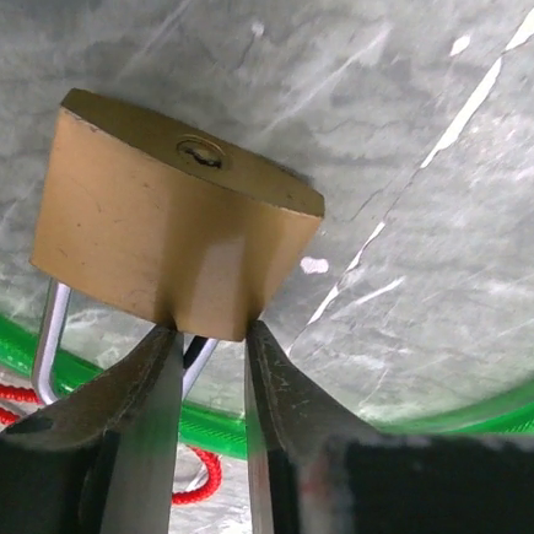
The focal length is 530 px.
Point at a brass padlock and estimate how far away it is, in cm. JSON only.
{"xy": [181, 221], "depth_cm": 11.1}
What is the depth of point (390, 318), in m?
0.146
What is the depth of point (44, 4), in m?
0.099
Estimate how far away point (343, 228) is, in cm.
12.7
